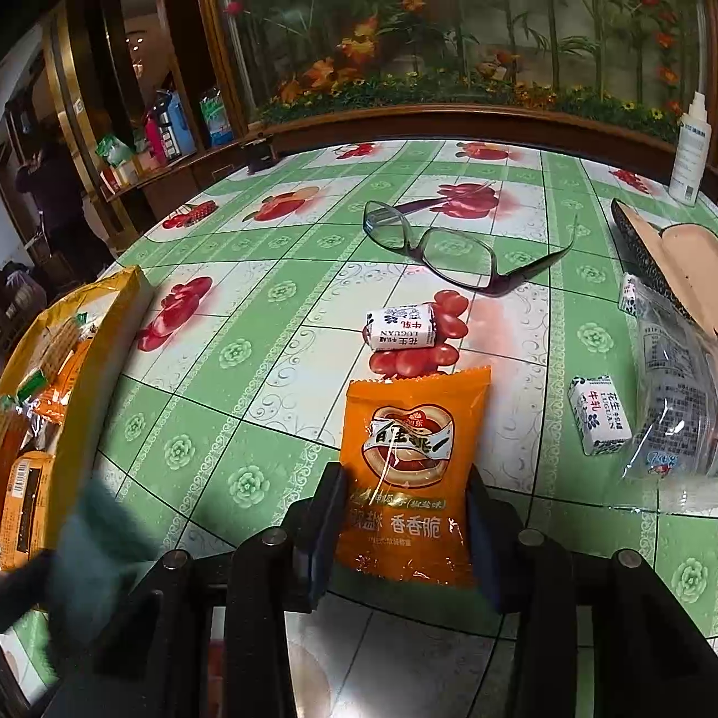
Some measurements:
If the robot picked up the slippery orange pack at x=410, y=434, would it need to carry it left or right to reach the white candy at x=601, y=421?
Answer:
right
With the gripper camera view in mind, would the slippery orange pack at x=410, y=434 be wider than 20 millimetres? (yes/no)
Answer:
Yes
